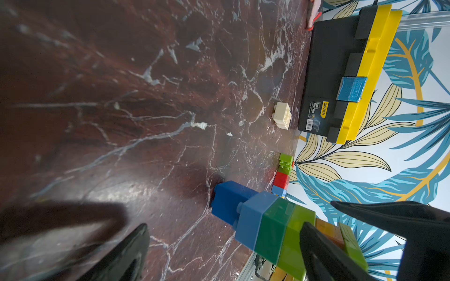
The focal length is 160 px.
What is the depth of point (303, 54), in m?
0.42
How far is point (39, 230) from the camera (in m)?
0.07
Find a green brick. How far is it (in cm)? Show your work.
Location: (277, 215)
Endpoints: (264, 257), (282, 198)
Span in the image = sqrt((282 - 264)^2 + (257 - 198)^2) = 62 px
Actual span: about 5.3 cm
Distance from the camera = focal length * actual span / span in the image = 160 * 5.3 / 62 = 13.7 cm
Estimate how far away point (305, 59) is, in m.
0.47
